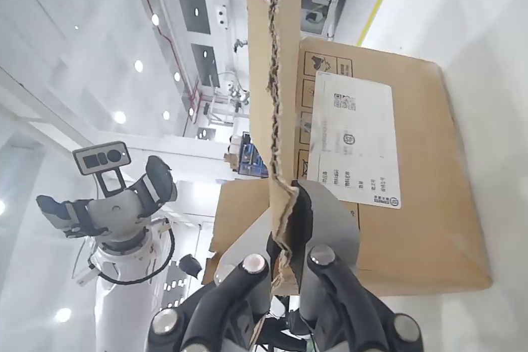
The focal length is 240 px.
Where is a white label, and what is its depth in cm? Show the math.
Pixel: (353, 153)
Endpoints: (310, 136), (395, 143)
Apparent size = √((395 - 310)² + (143 - 136)²) = 85 px
Physical size ≈ 7.2 cm
Distance = focal length · physical size / apparent size = 240 · 7.2 / 85 = 20.3 cm
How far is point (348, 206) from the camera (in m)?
0.175
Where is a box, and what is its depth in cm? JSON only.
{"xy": [425, 247], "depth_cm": 16.8}
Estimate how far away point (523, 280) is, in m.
0.145
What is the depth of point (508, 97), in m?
0.166
